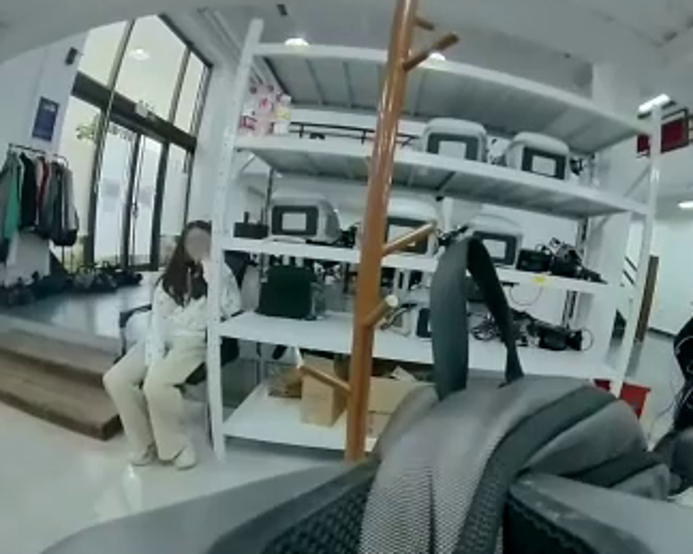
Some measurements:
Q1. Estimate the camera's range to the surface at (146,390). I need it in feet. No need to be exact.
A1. 4

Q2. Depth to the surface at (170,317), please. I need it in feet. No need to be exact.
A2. 5

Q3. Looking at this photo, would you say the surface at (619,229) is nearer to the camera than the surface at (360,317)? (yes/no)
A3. No

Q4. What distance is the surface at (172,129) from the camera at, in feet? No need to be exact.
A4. 19

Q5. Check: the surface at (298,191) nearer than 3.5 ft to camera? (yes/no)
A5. No

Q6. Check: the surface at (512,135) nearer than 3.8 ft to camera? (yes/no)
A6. No

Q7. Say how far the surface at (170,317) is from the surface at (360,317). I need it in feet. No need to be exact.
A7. 5

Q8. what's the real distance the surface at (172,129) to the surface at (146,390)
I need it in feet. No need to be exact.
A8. 20

